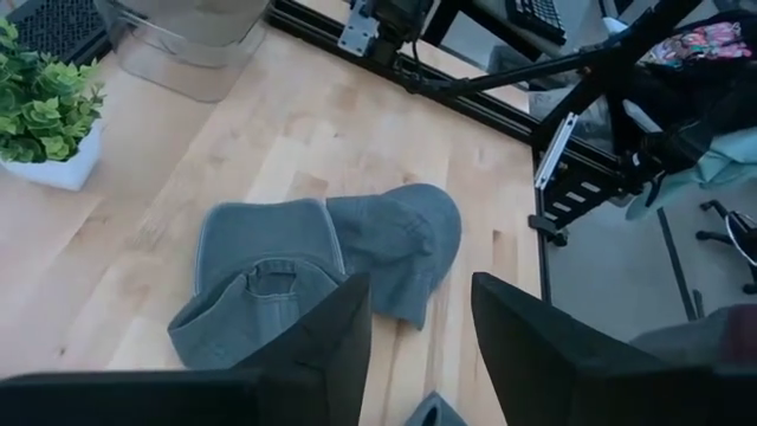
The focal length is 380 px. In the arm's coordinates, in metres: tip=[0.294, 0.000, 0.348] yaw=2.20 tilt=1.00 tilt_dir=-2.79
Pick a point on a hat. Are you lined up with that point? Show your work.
Hat: pixel (269, 271)
Where the gripper would land if lowered vertically: (256, 421)
Gap right in the image ≈ -0.015 m (measured parallel to the ground, though from here the point appears right of the landing spot)
Gap up in the image ≈ 0.153 m
Image right, in the arm's axes = (cos(yaw), sin(yaw)) = (cos(2.20), sin(2.20)) = (-0.589, 0.808)
Image up, in the arm's axes = (-sin(yaw), cos(yaw)) = (-0.808, -0.589)
Move = gap right · image right + gap up · image up = -0.015 · (-0.589, 0.808) + 0.153 · (-0.808, -0.589) = (-0.115, -0.102) m
Goal = tip + move = (0.294, 0.000) + (-0.115, -0.102) = (0.179, -0.102) m
Distance to move = √((-0.115)² + (-0.102)²) = 0.154 m
Lined up (within 0.02 m)? 0.154 ≥ 0.02, so no
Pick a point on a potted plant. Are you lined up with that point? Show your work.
Potted plant: pixel (49, 111)
Where the gripper would land if lowered vertically: (256, 421)
Gap right in the image ≈ -0.225 m
Gap up in the image ≈ 0.209 m
Image right, in the arm's axes = (cos(yaw), sin(yaw)) = (cos(2.20), sin(2.20)) = (-0.589, 0.808)
Image up, in the arm's axes = (-sin(yaw), cos(yaw)) = (-0.808, -0.589)
Move = gap right · image right + gap up · image up = -0.225 · (-0.589, 0.808) + 0.209 · (-0.808, -0.589) = (-0.036, -0.305) m
Goal = tip + move = (0.294, 0.000) + (-0.036, -0.305) = (0.258, -0.305) m
Distance to move = √((-0.036)² + (-0.305)²) = 0.307 m
Lined up (within 0.02 m)? 0.307 ≥ 0.02, so no
